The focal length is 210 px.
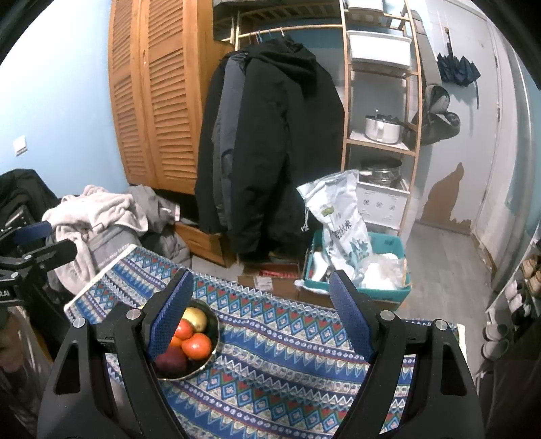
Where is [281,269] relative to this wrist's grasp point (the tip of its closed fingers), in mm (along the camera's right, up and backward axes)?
(90, -199, -818)

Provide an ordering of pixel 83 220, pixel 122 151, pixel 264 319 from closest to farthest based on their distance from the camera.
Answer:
pixel 264 319 < pixel 83 220 < pixel 122 151

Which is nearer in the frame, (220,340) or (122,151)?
(220,340)

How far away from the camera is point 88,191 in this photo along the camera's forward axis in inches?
27.45

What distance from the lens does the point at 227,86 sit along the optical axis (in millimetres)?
593

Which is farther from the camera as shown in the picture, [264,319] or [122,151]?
[122,151]

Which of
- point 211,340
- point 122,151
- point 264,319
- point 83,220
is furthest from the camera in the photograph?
point 122,151

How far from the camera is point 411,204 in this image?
932mm

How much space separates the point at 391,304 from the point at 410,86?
36.43 inches

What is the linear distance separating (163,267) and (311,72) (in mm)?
849

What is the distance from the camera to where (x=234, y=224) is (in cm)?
71.4

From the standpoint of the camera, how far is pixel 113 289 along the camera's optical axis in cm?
53.5

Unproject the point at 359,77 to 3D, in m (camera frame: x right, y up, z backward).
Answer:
(0.466, 0.672, -0.742)

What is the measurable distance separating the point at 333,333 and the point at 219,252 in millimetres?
749

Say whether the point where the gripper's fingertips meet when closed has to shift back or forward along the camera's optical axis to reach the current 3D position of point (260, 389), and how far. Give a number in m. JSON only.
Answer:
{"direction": "forward", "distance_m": 0.186}

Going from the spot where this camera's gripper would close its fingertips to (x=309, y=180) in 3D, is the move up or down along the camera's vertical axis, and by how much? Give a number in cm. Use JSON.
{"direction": "up", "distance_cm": 15.8}

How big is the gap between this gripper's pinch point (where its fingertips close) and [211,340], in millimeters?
366

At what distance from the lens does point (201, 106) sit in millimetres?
676

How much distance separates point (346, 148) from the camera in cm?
69.7

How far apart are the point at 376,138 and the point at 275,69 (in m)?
0.441

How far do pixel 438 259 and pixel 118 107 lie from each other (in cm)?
223.0

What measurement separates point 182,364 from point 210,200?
58.5 centimetres

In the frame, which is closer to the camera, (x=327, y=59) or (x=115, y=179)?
(x=327, y=59)

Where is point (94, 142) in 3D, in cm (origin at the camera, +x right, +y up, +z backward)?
(-101.3, 46.2, -89.8)

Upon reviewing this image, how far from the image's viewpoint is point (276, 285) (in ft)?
2.786

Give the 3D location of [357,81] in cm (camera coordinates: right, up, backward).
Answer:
(45.6, 65.5, -75.9)

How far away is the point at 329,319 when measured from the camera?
43.6 centimetres
